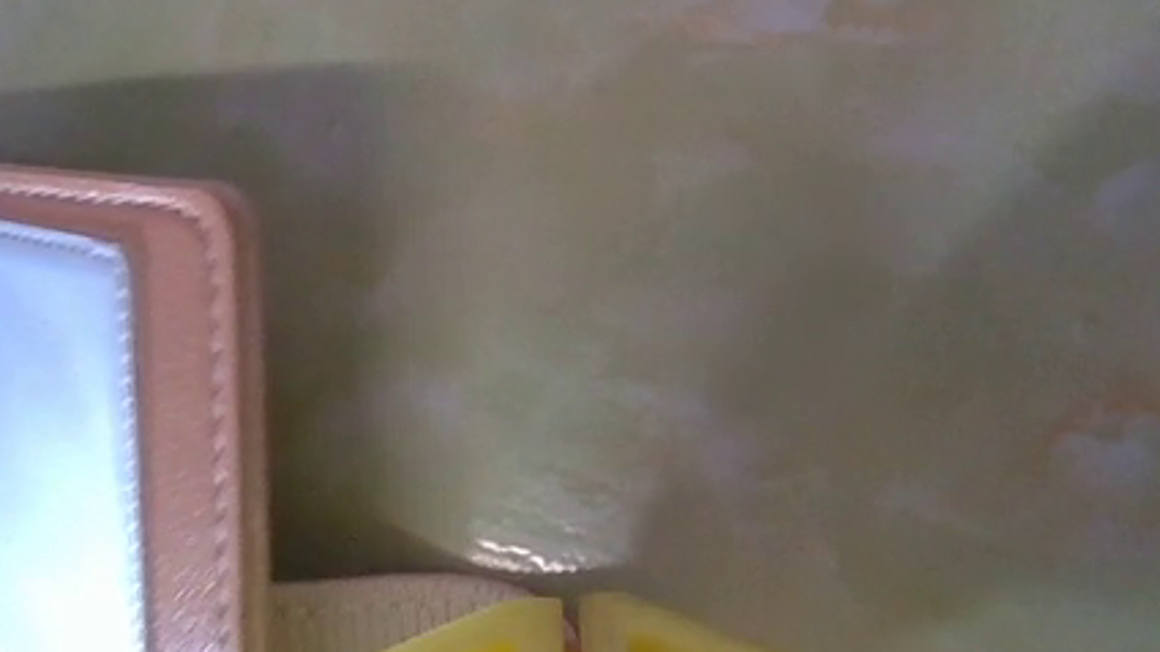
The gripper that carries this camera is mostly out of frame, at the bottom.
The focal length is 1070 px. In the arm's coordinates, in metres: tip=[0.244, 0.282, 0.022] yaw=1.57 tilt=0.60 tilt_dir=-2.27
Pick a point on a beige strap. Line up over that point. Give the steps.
Beige strap: pixel (367, 626)
Where the gripper would land: (616, 607)
Error right in the image ≈ -0.026 m
Error up in the image ≈ -0.004 m
Image right, in the arm's axes = (cos(yaw), sin(yaw)) = (cos(1.57), sin(1.57)) = (0.001, 1.000)
Image up, in the arm's axes = (-sin(yaw), cos(yaw)) = (-1.000, 0.001)
Move = error right · image right + error up · image up = -0.026 · (0.001, 1.000) + (-0.004) · (-1.000, 0.001) = (0.004, -0.026) m
Goal = tip + move = (0.244, 0.282) + (0.004, -0.026) = (0.248, 0.256) m
Distance to move = √(0.004² + (-0.026)²) = 0.026 m
Lined up before moving (within 0.02 m)? 0.026 ≥ 0.02, so no
